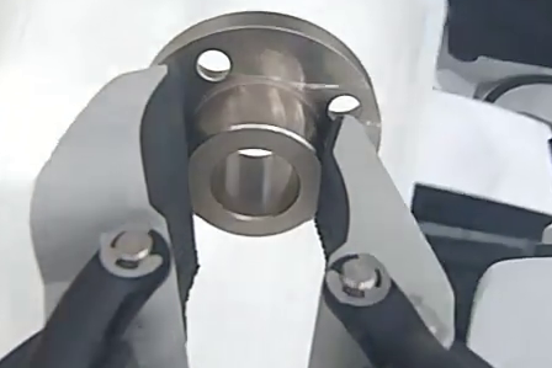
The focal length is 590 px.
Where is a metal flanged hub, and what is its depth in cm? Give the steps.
Position in the image: (269, 81)
Opposite edges: (249, 13), (301, 222)
Span in the image = √((301 − 249)² + (222 − 13)²) = 215 px
Actual span ≈ 4.5 cm
Depth = focal length × actual span / span in the image = 590 × 4.5 / 215 = 12.3 cm
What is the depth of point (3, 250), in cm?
28.2
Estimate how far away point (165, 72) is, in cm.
11.8
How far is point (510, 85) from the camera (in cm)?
125.9
